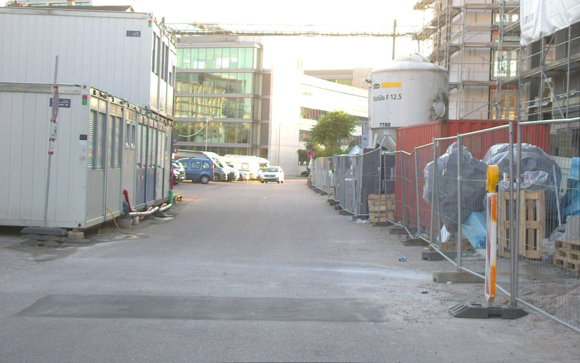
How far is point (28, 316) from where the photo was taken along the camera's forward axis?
34.4 feet

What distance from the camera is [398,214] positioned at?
29.9 m

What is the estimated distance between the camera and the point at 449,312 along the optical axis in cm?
1108

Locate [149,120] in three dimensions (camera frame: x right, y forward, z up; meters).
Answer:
(-3.74, 28.07, 1.54)

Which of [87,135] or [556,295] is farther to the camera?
[87,135]

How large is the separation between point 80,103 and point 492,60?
3829 cm

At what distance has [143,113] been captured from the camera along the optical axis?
27.1 meters

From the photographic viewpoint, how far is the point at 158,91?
30015mm

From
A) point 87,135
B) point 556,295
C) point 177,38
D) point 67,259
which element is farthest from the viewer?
point 177,38

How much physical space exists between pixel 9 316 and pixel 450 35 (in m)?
55.8

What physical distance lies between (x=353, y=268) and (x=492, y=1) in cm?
4142

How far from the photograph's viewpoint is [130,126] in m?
24.8

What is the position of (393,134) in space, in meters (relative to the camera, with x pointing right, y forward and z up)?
(3.30, 32.46, 1.35)

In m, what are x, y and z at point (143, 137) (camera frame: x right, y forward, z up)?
(-3.80, 27.19, 1.05)

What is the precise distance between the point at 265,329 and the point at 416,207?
1383cm

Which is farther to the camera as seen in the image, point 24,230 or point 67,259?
point 24,230

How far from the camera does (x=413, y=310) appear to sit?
441 inches

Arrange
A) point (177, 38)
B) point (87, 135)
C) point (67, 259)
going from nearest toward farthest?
1. point (67, 259)
2. point (87, 135)
3. point (177, 38)

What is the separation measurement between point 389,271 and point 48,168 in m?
7.76

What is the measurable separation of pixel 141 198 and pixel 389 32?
1464 cm

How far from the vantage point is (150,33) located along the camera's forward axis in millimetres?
30032

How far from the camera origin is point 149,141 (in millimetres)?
28561

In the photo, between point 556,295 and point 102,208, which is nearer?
point 556,295
